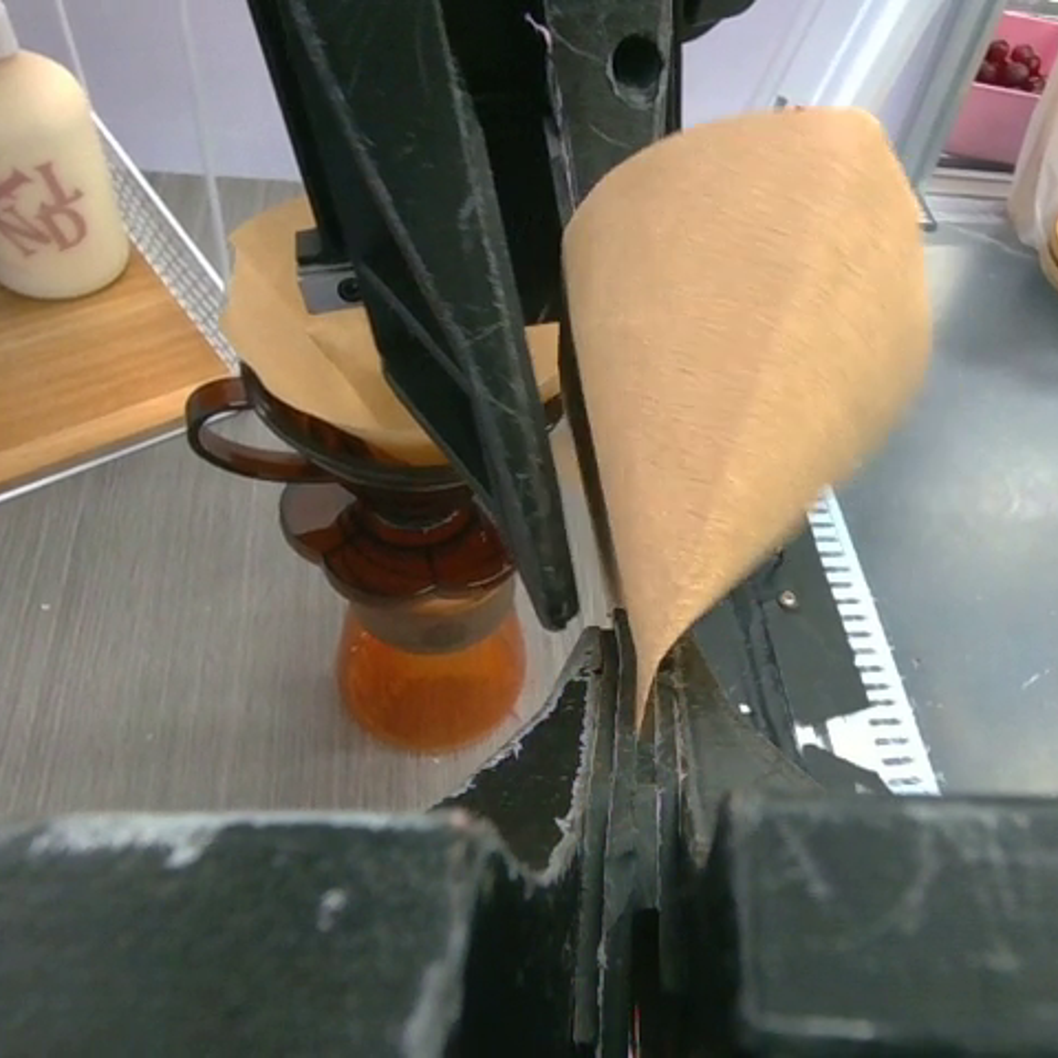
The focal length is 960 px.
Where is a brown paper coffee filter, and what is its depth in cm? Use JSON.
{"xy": [739, 243], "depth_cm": 10.2}
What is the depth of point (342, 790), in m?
0.427
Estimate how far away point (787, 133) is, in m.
0.100
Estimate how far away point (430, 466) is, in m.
0.294
